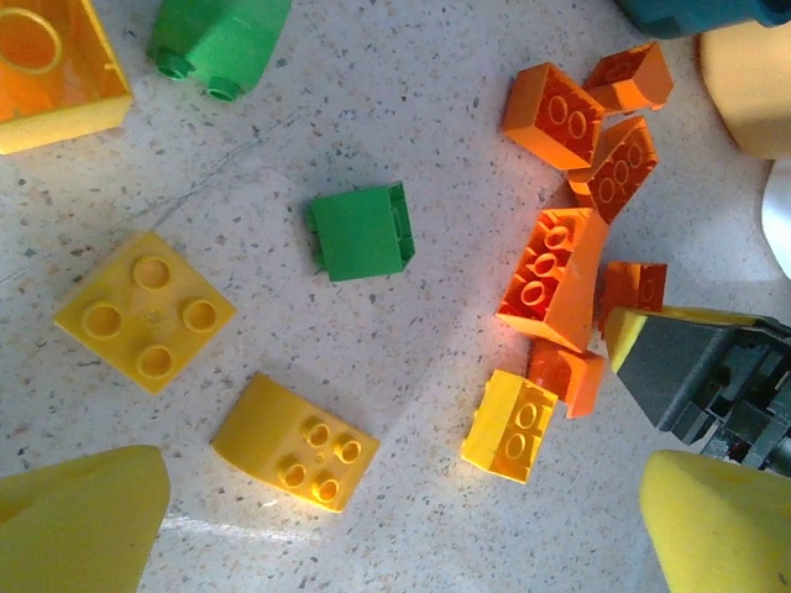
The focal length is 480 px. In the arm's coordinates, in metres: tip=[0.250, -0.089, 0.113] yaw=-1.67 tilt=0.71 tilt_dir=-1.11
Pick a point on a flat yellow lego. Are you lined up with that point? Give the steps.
Flat yellow lego: at (142, 310)
Where the gripper would land, going straight down: (237, 362)
Offset right in the image ≈ -0.035 m
Offset up in the image ≈ 0.028 m
Image right, in the arm's axes = (cos(yaw), sin(yaw)) = (cos(-1.67), sin(-1.67)) = (-0.099, -0.995)
Image up, in the arm's axes = (-sin(yaw), cos(yaw)) = (0.995, -0.099)
Move = offset right · image right + offset up · image up = -0.035 · (-0.099, -0.995) + 0.028 · (0.995, -0.099) = (0.031, 0.032) m
Goal = tip + move = (0.250, -0.089) + (0.031, 0.032) = (0.281, -0.057) m
Length of the move = √(0.031² + 0.032²) = 0.045 m
Lined up (within 0.02 m)? 0.045 ≥ 0.02, so no
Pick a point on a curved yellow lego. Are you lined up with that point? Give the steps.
Curved yellow lego: at (293, 441)
Where the gripper would land, going straight down: (237, 362)
Offset right in the image ≈ 0.013 m
Offset up in the image ≈ -0.026 m
Image right, in the arm's axes = (cos(yaw), sin(yaw)) = (cos(-1.67), sin(-1.67)) = (-0.099, -0.995)
Image up, in the arm's axes = (-sin(yaw), cos(yaw)) = (0.995, -0.099)
Move = offset right · image right + offset up · image up = 0.013 · (-0.099, -0.995) + (-0.026) · (0.995, -0.099) = (-0.027, -0.010) m
Goal = tip + move = (0.250, -0.089) + (-0.027, -0.010) = (0.223, -0.099) m
Length of the move = √((-0.027)² + (-0.010)²) = 0.029 m
Lined up (within 0.02 m)? 0.029 ≥ 0.02, so no
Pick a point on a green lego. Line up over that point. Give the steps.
Green lego: at (361, 231)
Where the gripper would land, going straight down: (237, 362)
Offset right in the image ≈ 0.038 m
Offset up in the image ≈ 0.048 m
Image right, in the arm's axes = (cos(yaw), sin(yaw)) = (cos(-1.67), sin(-1.67)) = (-0.099, -0.995)
Image up, in the arm's axes = (-sin(yaw), cos(yaw)) = (0.995, -0.099)
Move = offset right · image right + offset up · image up = 0.038 · (-0.099, -0.995) + 0.048 · (0.995, -0.099) = (0.044, -0.043) m
Goal = tip + move = (0.250, -0.089) + (0.044, -0.043) = (0.294, -0.132) m
Length of the move = √(0.044² + (-0.043)²) = 0.062 m
Lined up already (within 0.02 m)? 0.062 ≥ 0.02, so no
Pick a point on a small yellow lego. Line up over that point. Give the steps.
Small yellow lego: at (516, 424)
Where the gripper would land, going straight down: (237, 362)
Offset right in the image ≈ 0.127 m
Offset up in the image ≈ -0.045 m
Image right, in the arm's axes = (cos(yaw), sin(yaw)) = (cos(-1.67), sin(-1.67)) = (-0.099, -0.995)
Image up, in the arm's axes = (-sin(yaw), cos(yaw)) = (0.995, -0.099)
Move = offset right · image right + offset up · image up = 0.127 · (-0.099, -0.995) + (-0.045) · (0.995, -0.099) = (-0.057, -0.122) m
Goal = tip + move = (0.250, -0.089) + (-0.057, -0.122) = (0.193, -0.211) m
Length of the move = √((-0.057)² + (-0.122)²) = 0.135 m
Lined up already (within 0.02 m)? 0.135 ≥ 0.02, so no
